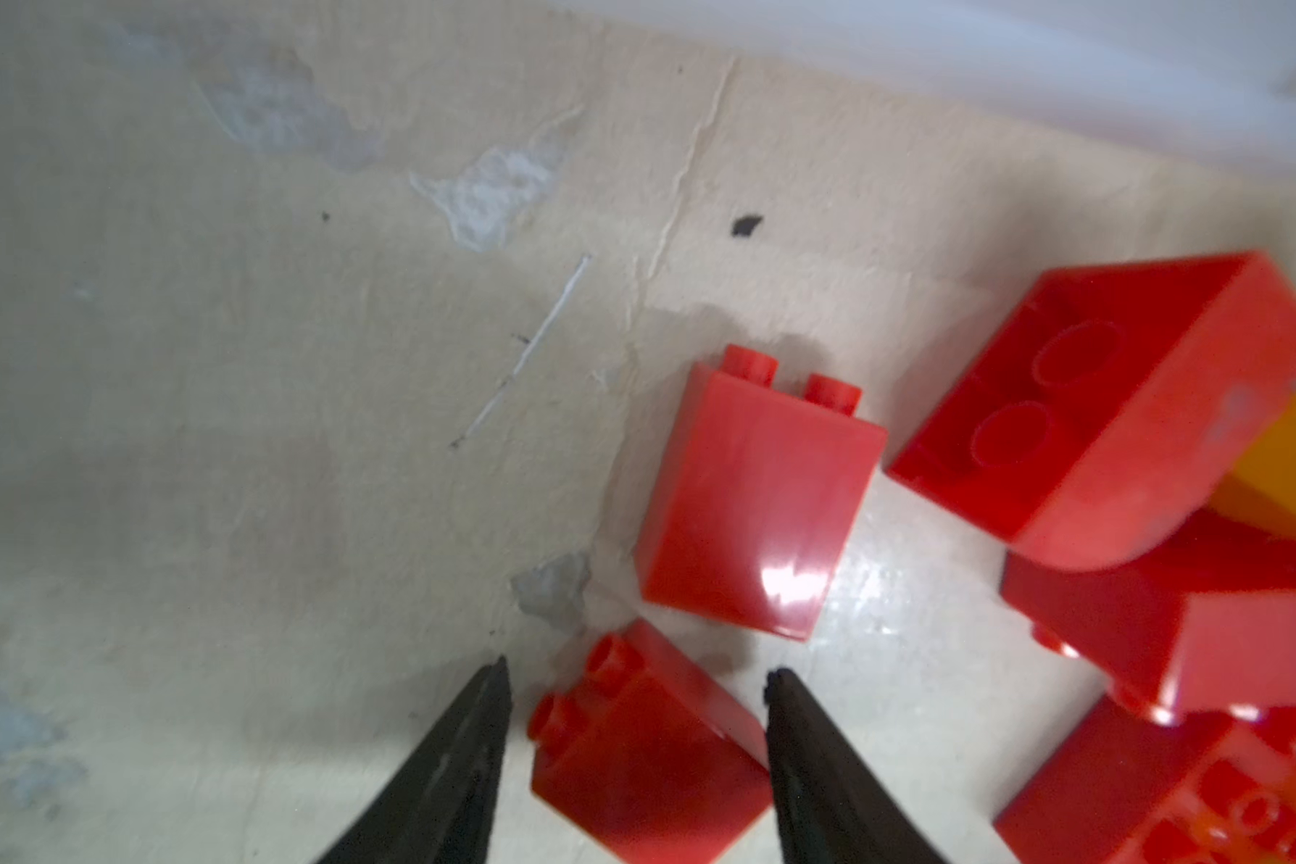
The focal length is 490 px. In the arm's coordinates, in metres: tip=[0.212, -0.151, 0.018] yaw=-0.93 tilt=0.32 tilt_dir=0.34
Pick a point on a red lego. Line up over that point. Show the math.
Red lego: pixel (645, 753)
Going straight down, the gripper lands at: (636, 703)
Offset right in the picture ≈ 0.002 m
Offset up in the picture ≈ -0.005 m
Picture right, in the arm's axes = (cos(yaw), sin(yaw)) = (cos(-0.93), sin(-0.93)) = (0.598, -0.802)
Picture up, in the arm's axes = (-sin(yaw), cos(yaw)) = (0.802, 0.598)
Move = offset right * picture right + offset up * picture up = 0.002 * (0.598, -0.802) + (-0.005) * (0.802, 0.598) = (-0.003, -0.005) m
Goal = tip + move = (0.212, -0.151) + (-0.003, -0.005) = (0.209, -0.156) m
Distance to move = sqrt((-0.003)^2 + (-0.005)^2) = 0.006 m
Lined up already (within 0.02 m)? 0.006 < 0.02, so yes
